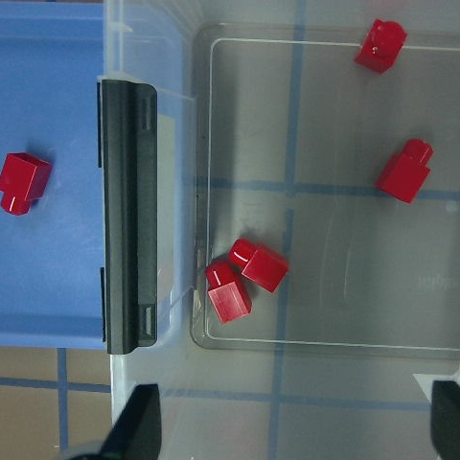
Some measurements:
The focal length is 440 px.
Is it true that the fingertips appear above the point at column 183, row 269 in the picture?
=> no
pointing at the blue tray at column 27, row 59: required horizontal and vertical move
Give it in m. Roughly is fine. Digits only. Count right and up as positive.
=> (-0.24, +0.19)
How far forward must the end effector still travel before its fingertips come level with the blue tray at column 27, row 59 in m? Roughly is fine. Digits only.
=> 0.29
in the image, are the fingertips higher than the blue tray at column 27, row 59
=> no
